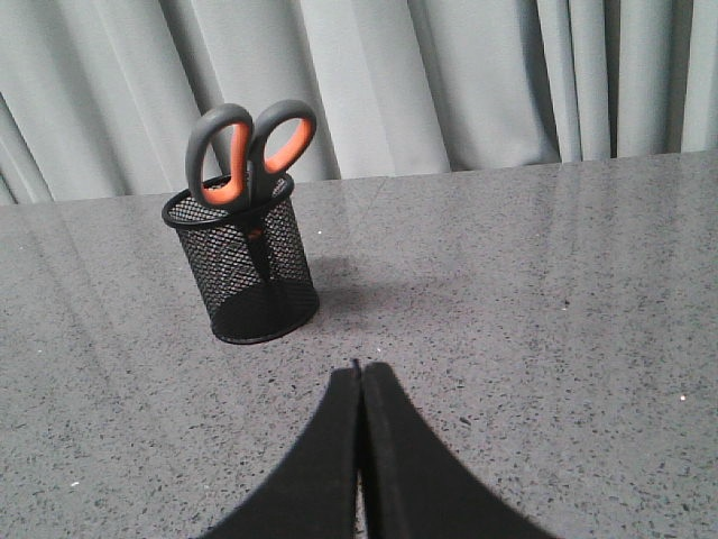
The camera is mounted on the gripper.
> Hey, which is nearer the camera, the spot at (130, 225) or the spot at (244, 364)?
The spot at (244, 364) is closer.
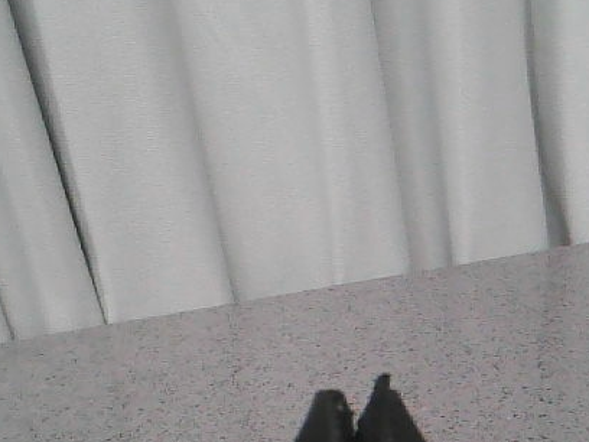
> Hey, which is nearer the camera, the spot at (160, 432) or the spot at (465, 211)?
The spot at (160, 432) is closer.
